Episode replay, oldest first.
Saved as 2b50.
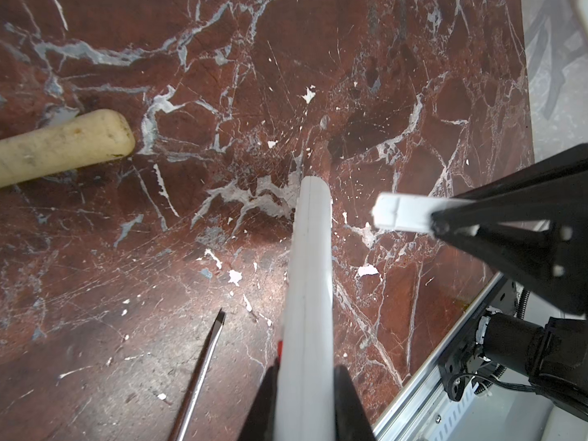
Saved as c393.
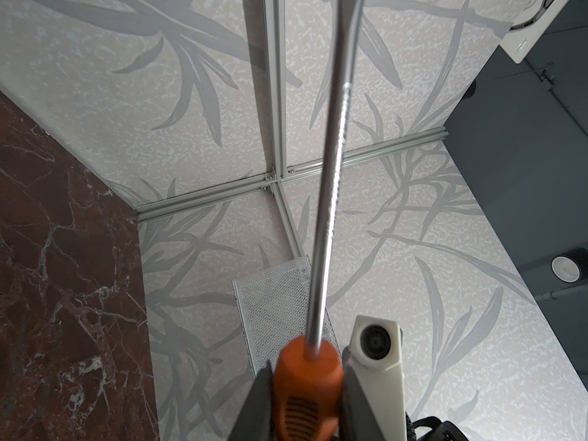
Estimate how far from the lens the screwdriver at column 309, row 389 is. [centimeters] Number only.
7.2
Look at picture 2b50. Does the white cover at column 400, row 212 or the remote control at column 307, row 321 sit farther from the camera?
white cover
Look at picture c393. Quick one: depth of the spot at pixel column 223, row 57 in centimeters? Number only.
48.7
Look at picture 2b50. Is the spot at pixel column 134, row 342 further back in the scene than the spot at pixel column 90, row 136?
Yep
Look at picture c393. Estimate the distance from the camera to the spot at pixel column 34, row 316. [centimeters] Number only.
33.8
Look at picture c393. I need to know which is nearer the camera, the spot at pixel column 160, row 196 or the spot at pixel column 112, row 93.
spot at pixel column 112, row 93
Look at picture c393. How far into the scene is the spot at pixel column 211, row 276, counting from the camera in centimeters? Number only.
72.3
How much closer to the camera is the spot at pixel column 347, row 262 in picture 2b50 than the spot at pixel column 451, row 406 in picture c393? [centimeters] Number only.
36.5
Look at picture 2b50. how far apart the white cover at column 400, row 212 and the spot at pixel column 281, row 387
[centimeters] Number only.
14.1
